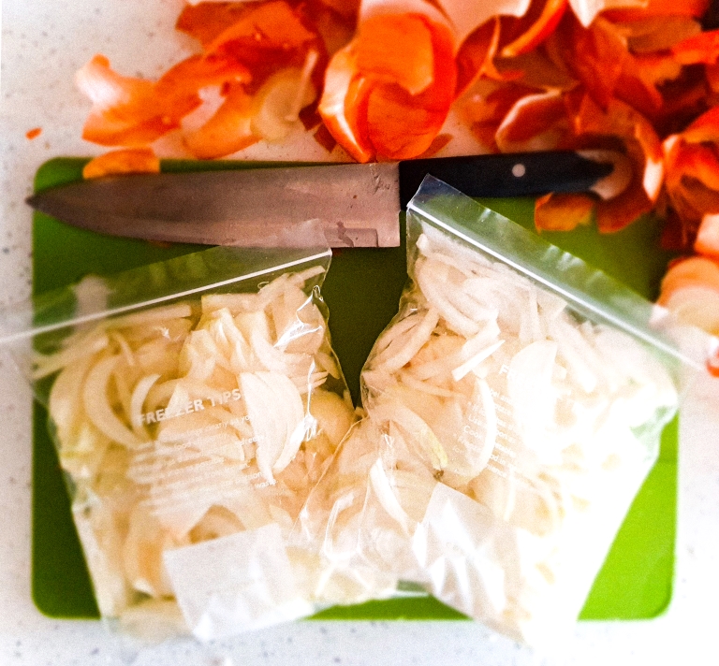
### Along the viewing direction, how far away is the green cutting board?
50.9 centimeters

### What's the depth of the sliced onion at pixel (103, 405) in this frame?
45.2 centimeters

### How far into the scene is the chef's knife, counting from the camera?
48.7 centimeters

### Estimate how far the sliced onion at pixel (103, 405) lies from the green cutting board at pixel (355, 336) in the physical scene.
14.3 centimeters

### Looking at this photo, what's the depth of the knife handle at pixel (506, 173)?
49.3 centimeters

